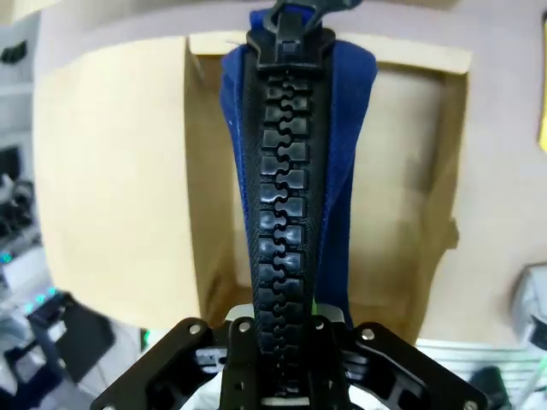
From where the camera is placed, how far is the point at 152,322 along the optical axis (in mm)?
267

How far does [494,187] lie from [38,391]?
2.788 m

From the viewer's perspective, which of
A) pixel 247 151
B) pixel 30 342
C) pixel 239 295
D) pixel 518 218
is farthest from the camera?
pixel 30 342

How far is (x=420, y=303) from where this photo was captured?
9.18 inches

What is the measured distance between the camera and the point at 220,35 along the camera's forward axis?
178mm

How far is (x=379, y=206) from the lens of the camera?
0.270 m

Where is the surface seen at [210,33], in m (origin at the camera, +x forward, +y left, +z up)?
(0.179, 0.041, 0.117)

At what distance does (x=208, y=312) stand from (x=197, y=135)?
15.4 cm

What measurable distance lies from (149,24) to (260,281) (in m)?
0.301

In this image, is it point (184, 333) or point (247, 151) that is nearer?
point (247, 151)

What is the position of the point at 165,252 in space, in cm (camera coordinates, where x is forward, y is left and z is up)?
(23.8, 8.7, -3.3)

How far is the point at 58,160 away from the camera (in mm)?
244

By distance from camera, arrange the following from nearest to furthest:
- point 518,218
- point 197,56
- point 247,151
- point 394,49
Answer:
point 247,151
point 394,49
point 197,56
point 518,218

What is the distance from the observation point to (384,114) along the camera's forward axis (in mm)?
243

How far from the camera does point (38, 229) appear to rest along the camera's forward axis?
5.394 ft

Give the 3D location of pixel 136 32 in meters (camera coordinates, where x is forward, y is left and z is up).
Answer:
(0.270, 0.146, 0.191)

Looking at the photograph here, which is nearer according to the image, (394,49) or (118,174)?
(394,49)

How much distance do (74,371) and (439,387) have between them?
6.995 feet

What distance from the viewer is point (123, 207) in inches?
9.24

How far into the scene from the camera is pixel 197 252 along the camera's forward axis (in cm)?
23.9

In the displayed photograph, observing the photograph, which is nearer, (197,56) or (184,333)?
(184,333)

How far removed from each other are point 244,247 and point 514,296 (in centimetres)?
30.6

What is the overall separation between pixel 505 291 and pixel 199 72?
360mm
